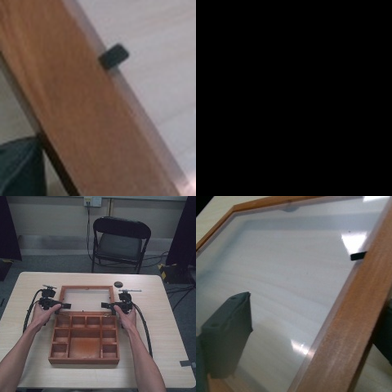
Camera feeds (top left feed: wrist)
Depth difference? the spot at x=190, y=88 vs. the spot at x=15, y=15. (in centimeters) 4.5
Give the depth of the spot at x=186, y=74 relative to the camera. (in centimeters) 14.5
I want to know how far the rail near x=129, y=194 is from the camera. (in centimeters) 8.3
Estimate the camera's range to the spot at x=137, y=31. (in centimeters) 14.9
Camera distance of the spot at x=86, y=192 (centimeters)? 8.2
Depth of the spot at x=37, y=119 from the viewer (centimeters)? 8.9
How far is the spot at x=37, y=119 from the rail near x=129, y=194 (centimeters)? 2.3
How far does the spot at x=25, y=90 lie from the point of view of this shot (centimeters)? 9.2
